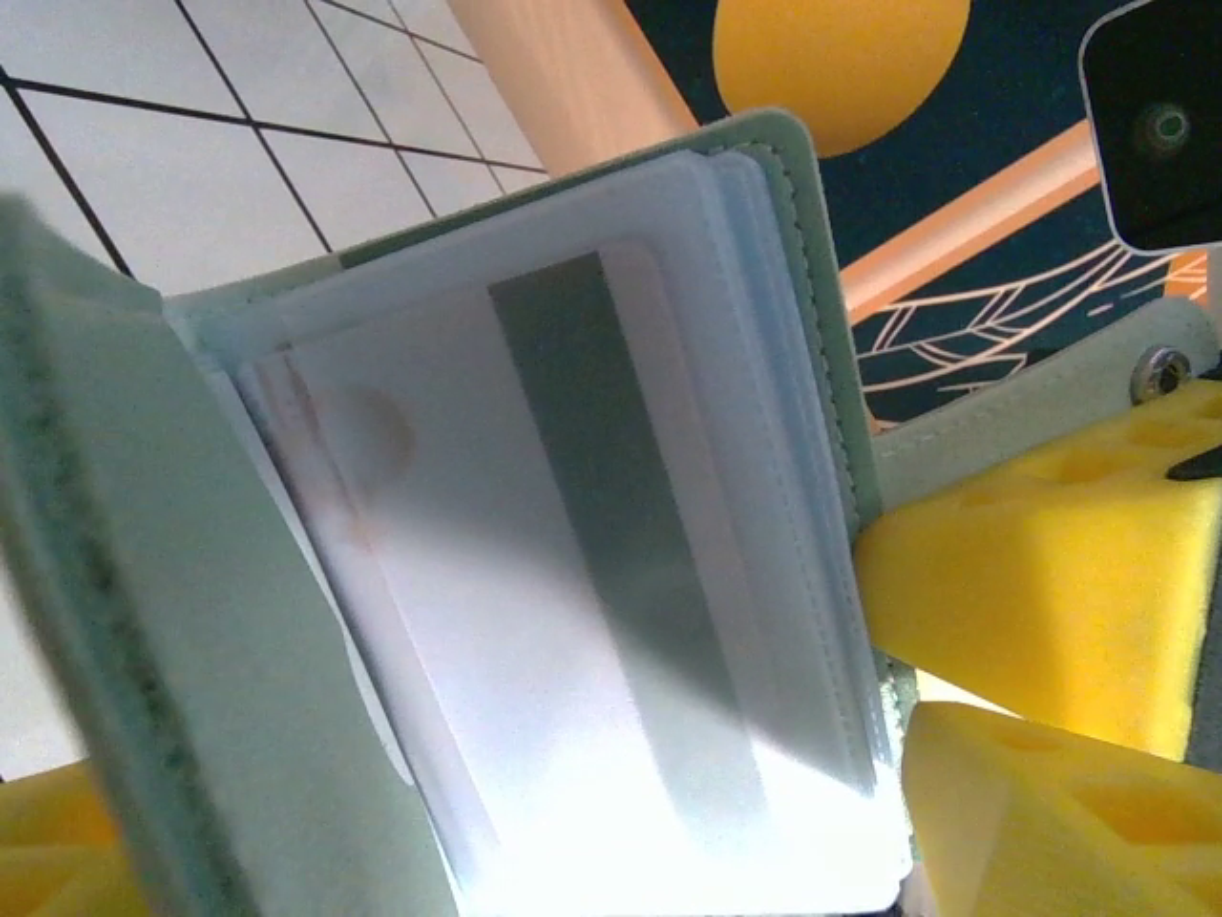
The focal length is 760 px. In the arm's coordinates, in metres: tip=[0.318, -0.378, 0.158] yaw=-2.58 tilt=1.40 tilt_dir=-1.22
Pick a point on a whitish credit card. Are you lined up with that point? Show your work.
Whitish credit card: at (575, 631)
Where the gripper would land if lowered vertically: (618, 737)
Gap right in the image ≈ -0.017 m
Gap up in the image ≈ 0.003 m
Image right, in the arm's axes = (cos(yaw), sin(yaw)) = (cos(-2.58), sin(-2.58)) = (-0.846, -0.533)
Image up, in the arm's axes = (-sin(yaw), cos(yaw)) = (0.533, -0.846)
Move = gap right · image right + gap up · image up = -0.017 · (-0.846, -0.533) + 0.003 · (0.533, -0.846) = (0.016, 0.007) m
Goal = tip + move = (0.318, -0.378) + (0.016, 0.007) = (0.334, -0.371) m
Distance to move = √(0.016² + 0.007²) = 0.017 m
Lined up (within 0.02 m)? 0.017 < 0.02, so yes
